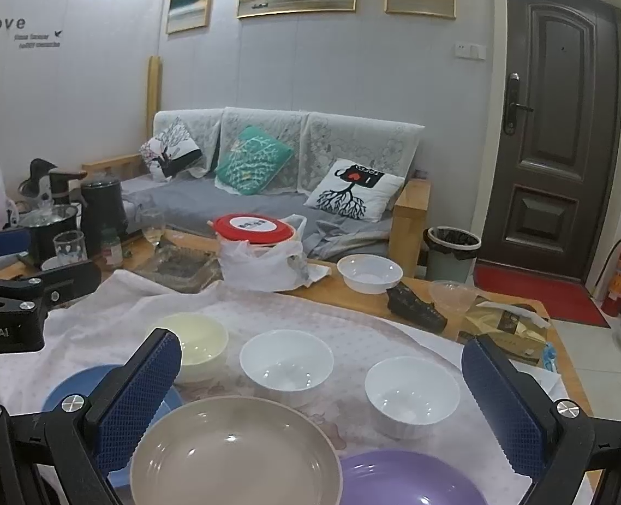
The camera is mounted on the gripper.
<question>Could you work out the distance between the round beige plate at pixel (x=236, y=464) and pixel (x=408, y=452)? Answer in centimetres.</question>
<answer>18.7 cm.</answer>
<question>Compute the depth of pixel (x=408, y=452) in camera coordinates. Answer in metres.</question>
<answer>0.309 m.</answer>
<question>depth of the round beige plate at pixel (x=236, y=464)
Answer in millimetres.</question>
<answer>309 mm.</answer>
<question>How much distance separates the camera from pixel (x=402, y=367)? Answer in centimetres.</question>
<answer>41.4 cm.</answer>
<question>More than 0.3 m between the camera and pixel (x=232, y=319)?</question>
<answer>Yes.</answer>
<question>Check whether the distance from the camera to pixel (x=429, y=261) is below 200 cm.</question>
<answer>Yes.</answer>
